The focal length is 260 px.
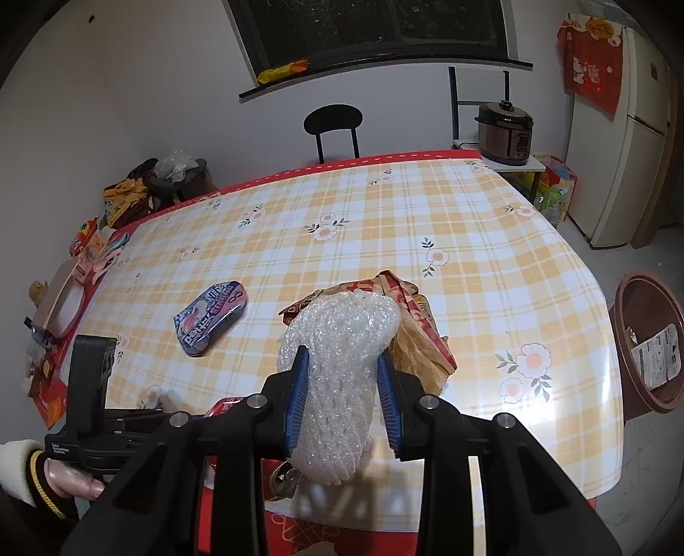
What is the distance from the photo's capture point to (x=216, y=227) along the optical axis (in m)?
0.52

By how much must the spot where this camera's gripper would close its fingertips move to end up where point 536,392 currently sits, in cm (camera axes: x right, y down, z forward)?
(18.6, 6.6, 5.5)

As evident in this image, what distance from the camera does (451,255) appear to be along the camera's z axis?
12.57 inches

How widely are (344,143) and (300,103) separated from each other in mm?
325

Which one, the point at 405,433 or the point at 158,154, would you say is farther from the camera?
the point at 158,154

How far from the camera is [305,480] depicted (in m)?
0.20

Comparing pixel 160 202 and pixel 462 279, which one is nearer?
pixel 462 279

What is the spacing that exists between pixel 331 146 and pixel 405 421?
4.661ft

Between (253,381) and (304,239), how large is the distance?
229 mm

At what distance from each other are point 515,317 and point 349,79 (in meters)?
1.26

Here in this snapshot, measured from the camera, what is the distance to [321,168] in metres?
0.57

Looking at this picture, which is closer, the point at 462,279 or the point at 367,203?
the point at 462,279

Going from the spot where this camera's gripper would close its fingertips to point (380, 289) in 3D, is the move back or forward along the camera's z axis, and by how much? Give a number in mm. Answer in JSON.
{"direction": "forward", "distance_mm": 108}

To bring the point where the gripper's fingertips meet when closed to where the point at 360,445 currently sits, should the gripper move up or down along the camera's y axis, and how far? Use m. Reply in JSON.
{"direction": "down", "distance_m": 0.046}

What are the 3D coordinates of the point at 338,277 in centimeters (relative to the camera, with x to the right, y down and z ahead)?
(-0.2, -0.9, 34.3)

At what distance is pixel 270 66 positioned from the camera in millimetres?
952

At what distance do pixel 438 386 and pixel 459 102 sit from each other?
4.735ft

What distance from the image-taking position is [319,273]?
13.95 inches

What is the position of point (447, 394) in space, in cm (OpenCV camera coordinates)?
(10.1, 10.3, 21.7)

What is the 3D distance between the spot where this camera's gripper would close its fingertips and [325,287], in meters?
0.21

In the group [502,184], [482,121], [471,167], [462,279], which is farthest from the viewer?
[482,121]

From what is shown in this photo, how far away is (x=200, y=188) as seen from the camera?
50.20 inches

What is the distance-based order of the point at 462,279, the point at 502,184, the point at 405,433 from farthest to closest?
1. the point at 502,184
2. the point at 462,279
3. the point at 405,433

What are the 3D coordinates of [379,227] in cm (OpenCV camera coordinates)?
(5.8, -8.6, 38.7)

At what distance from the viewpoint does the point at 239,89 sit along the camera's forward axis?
96.3 cm

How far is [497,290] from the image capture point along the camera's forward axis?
26.9 cm

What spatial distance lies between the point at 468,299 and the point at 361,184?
0.31m
